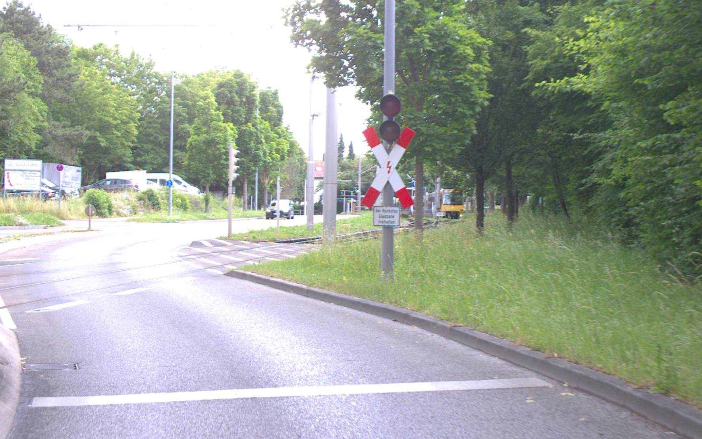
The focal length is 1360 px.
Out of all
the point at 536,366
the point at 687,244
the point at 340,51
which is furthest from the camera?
the point at 340,51

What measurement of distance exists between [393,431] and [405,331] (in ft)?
21.4

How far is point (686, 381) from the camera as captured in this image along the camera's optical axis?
9.45 meters

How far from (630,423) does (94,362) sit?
5.60 m

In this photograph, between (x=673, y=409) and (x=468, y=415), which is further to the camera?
(x=468, y=415)

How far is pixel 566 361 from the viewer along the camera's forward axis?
37.8ft

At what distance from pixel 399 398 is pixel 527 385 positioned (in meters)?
1.20

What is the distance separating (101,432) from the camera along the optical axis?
894 cm

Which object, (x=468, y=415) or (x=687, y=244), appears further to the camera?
(x=687, y=244)

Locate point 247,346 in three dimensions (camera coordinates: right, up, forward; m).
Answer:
(-1.05, -1.29, 13.95)

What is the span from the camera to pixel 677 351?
10948 mm

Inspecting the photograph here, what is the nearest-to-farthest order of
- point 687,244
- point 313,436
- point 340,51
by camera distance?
1. point 313,436
2. point 687,244
3. point 340,51

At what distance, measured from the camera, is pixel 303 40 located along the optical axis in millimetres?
28092

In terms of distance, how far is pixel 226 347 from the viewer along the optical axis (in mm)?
14036

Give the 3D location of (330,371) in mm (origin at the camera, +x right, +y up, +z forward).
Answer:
(-179, -1328, 11947)

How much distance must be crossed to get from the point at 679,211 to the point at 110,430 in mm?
15941

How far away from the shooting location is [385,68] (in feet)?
88.1

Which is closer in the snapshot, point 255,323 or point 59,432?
point 59,432

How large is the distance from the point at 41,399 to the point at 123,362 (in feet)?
7.24

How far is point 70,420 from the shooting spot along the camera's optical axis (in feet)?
31.0

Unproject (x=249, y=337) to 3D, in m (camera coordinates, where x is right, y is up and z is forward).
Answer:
(-1.10, -1.28, 14.86)

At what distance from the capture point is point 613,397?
1000cm

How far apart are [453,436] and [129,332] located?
7.46 meters
